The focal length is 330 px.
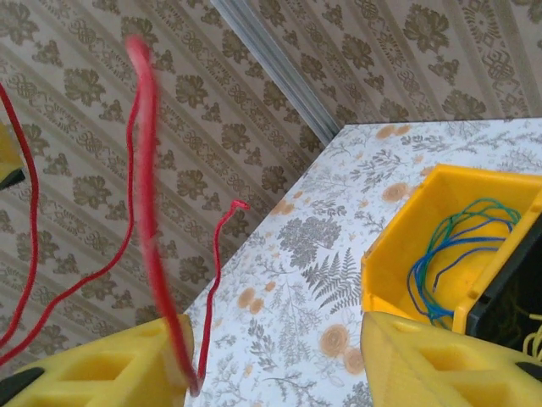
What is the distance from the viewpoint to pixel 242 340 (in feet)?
1.676

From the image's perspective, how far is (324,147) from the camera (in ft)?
2.768

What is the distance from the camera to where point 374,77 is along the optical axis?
579 mm

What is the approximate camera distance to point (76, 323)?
2.209 feet

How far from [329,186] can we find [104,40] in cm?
50.1

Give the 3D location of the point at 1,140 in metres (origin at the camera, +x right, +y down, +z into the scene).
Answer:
(-0.115, -0.027, 0.138)

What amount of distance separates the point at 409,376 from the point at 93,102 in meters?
0.698

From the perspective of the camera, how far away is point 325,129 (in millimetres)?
809

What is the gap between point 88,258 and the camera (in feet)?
2.168

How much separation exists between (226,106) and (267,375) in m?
0.532

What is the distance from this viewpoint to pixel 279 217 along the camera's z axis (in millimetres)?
689

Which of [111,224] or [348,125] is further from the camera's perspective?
[348,125]

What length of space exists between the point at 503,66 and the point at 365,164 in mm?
255

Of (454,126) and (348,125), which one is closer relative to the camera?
(454,126)

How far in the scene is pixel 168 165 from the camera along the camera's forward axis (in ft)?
2.276

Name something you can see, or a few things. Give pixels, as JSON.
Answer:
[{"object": "cables", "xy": [145, 170]}]

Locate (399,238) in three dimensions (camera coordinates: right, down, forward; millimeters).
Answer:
(136, 38, 355)
